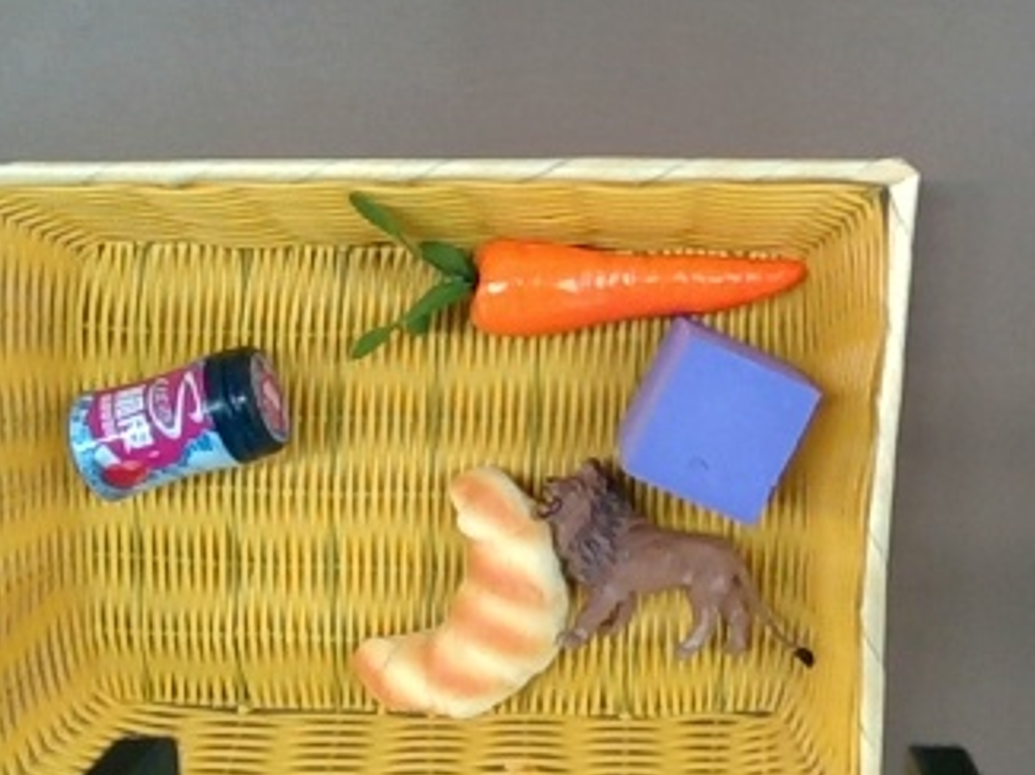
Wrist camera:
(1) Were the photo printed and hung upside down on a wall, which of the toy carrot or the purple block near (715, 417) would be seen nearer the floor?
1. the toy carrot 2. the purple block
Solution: 1
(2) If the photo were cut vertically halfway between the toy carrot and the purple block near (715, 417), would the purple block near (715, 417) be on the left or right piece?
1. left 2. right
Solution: 2
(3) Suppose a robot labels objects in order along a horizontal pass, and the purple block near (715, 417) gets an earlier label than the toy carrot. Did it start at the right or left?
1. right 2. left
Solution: 1
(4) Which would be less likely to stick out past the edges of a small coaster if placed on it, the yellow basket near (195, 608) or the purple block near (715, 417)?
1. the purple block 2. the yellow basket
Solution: 1
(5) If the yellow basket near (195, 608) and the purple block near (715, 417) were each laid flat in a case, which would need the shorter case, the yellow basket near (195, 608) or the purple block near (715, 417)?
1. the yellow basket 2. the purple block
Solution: 2
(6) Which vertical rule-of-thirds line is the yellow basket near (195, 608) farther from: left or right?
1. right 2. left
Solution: 1
